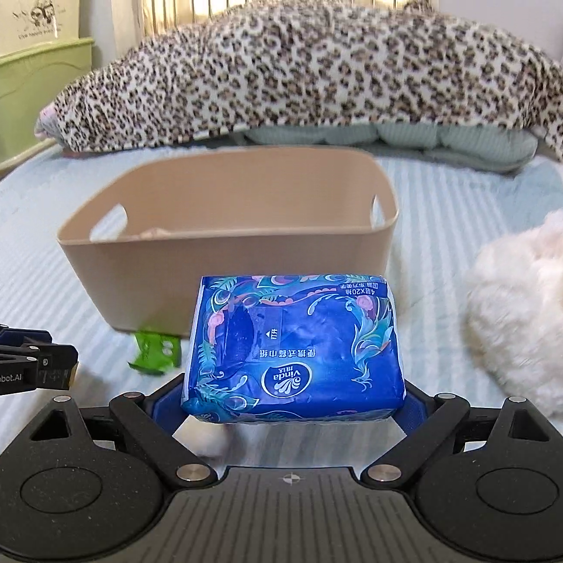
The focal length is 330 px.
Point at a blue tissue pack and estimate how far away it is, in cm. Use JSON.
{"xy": [279, 348], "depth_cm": 11.9}
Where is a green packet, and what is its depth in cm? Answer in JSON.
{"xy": [159, 356], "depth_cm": 26.1}
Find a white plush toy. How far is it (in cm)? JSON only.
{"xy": [551, 315], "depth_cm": 18.5}
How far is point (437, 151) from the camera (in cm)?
63.5
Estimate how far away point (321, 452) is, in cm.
21.3
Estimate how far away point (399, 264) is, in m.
0.361
